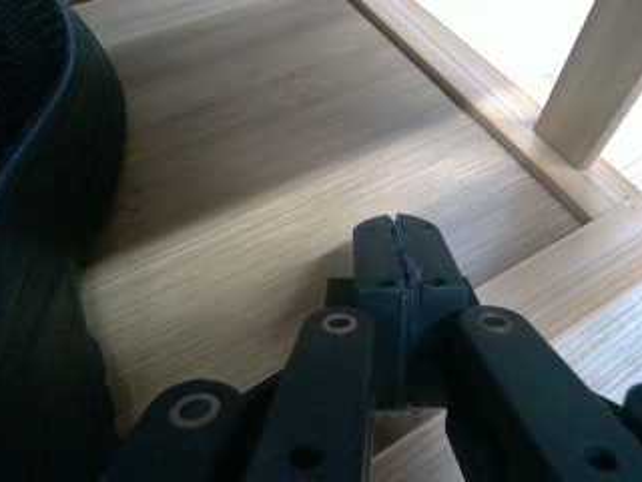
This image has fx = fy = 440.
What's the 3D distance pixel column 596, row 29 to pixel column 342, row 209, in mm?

approximately 78 millimeters

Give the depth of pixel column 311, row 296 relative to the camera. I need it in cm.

approximately 11.2 centimeters

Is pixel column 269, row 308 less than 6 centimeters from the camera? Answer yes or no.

no

